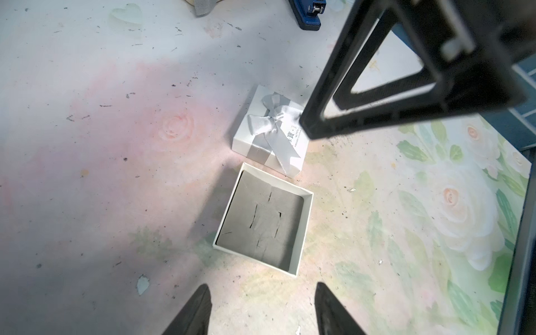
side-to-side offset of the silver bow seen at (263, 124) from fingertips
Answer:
Estimate: 0.1 cm right.
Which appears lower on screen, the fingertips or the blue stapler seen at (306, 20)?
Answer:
In the photo, the fingertips appear lower than the blue stapler seen at (306, 20).
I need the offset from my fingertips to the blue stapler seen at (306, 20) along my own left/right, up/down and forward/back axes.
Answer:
I'd say 6.7 cm right, 16.2 cm up and 29.6 cm forward.
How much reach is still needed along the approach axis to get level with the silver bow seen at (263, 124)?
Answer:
Roughly 13.2 cm.
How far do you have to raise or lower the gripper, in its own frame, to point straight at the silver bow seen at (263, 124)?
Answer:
Nudge it 4.8 cm up.
